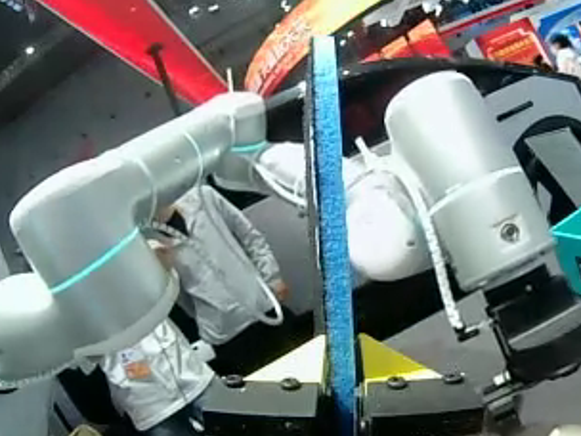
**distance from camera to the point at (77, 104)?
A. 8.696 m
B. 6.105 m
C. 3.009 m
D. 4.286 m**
B

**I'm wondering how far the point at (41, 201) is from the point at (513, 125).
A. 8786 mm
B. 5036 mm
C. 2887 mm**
C

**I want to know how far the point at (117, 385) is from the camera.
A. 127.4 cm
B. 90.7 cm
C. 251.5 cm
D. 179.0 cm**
A

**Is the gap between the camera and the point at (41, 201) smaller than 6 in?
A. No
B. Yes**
A

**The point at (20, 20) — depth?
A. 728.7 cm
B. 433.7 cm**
B

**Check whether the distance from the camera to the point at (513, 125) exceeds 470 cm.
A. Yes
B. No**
B

